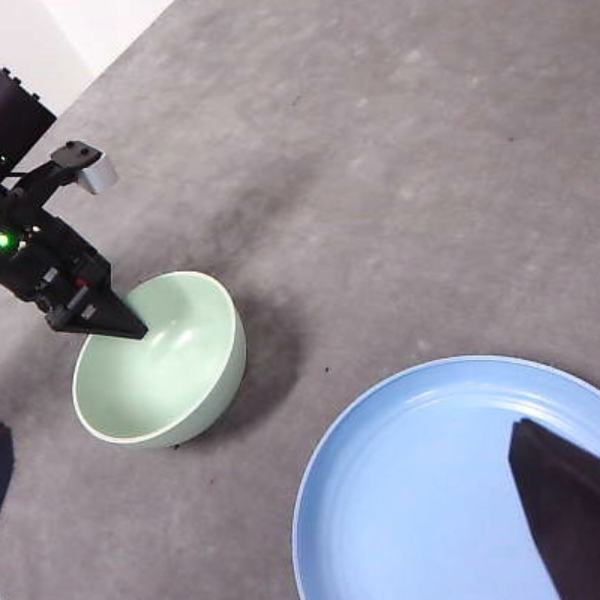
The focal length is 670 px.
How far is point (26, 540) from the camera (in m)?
0.492
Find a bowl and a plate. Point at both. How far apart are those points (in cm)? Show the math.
Bowl: pixel (173, 372), depth ~ 52.2 cm
Plate: pixel (444, 522), depth ~ 38.1 cm
Offset in the image plane ~ 18.3 cm
Depth offset = 52.2 - 38.1 = 14.1 cm
Total distance = sqrt(offset in the image plane**2 + depth offset**2) = sqrt(18.3**2 + 14.1**2) = 23.1 cm
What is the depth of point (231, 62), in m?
0.797
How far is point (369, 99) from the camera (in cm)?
64.9
